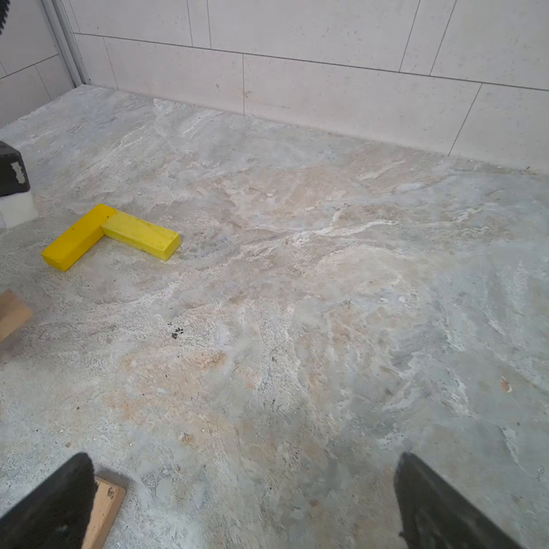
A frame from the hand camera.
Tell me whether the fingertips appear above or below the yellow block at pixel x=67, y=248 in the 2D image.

Below.

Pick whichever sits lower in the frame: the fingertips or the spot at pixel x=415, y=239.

The fingertips.

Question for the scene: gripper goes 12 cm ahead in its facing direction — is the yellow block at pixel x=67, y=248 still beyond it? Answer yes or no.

Yes.

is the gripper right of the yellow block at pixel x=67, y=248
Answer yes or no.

Yes.

